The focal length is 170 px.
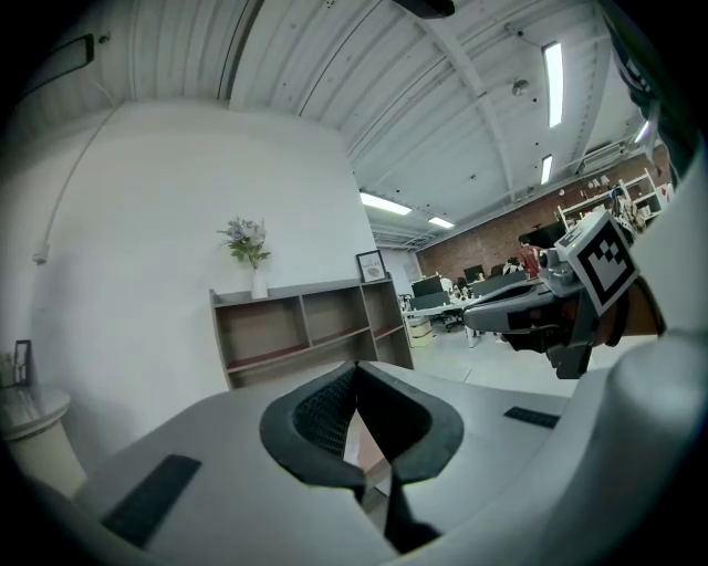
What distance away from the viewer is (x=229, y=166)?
469mm

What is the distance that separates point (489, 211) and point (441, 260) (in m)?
1.233

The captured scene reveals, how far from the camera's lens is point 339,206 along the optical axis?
0.752m

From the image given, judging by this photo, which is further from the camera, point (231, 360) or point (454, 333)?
point (454, 333)

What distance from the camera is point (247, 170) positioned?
0.510m

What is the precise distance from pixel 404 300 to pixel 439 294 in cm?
55.7

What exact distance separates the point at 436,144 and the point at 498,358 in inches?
75.16

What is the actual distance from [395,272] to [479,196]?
1.800 metres

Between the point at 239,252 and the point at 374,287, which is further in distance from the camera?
the point at 374,287

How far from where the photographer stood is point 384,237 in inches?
101.71

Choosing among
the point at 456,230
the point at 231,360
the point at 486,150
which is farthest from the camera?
the point at 456,230

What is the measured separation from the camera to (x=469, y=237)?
256.0cm

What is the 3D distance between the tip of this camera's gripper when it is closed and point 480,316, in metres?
0.136

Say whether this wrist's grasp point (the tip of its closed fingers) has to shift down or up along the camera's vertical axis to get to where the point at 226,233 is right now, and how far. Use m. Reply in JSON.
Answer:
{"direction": "up", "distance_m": 0.213}

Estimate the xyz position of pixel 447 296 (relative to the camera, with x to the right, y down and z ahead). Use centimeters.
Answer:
(99.6, 13.2, 161.0)

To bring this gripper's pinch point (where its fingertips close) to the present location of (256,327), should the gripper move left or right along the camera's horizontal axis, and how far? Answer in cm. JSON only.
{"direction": "left", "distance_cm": 30.1}

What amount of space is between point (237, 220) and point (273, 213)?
13.3 centimetres

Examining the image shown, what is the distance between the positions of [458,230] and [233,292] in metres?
3.339

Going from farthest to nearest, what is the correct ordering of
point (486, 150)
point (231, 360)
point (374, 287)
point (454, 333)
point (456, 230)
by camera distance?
point (456, 230)
point (454, 333)
point (486, 150)
point (374, 287)
point (231, 360)

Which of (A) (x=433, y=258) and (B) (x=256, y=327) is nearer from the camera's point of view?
(B) (x=256, y=327)

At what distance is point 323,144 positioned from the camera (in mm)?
791

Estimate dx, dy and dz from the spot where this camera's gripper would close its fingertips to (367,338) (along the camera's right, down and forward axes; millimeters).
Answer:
(53, 161, 524)

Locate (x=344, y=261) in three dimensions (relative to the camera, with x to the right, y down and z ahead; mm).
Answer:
(-32, -97, 703)

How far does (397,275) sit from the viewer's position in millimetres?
2921

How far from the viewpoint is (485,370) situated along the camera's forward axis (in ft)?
3.287

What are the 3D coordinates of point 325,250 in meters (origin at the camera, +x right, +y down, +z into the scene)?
(-0.106, -0.136, 0.658)

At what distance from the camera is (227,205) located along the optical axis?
1.494 feet
